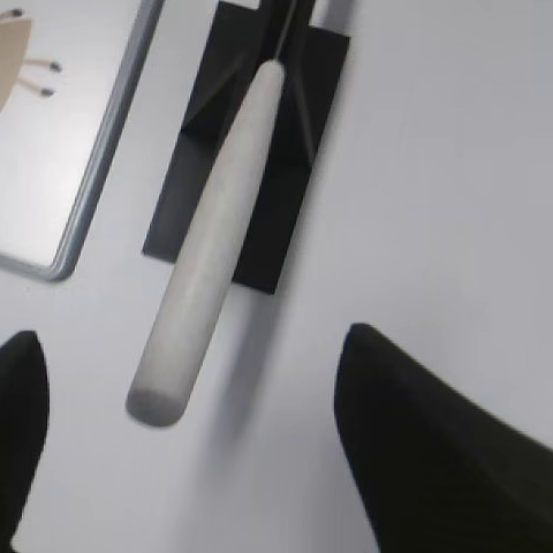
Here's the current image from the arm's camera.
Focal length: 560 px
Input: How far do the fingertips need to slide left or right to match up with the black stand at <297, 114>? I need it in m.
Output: 0.047 m right
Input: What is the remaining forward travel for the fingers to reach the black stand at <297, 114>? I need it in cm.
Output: 14.5 cm
